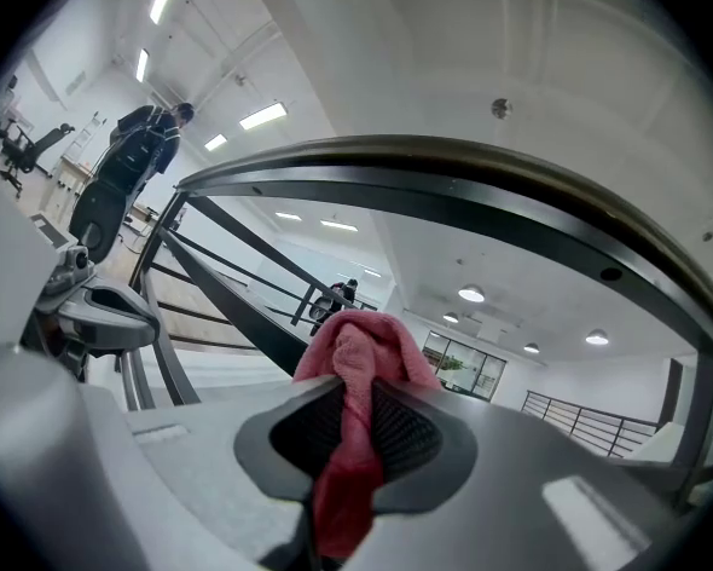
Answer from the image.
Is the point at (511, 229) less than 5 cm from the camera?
no

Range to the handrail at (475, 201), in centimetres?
Depth: 11.9 cm.

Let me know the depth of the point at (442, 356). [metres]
That's 6.134 m.

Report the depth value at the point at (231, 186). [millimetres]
300 mm or so.

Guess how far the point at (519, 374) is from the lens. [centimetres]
I'd say 480.3 cm.

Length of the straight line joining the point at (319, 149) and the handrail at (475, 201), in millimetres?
They're about 178 mm apart.

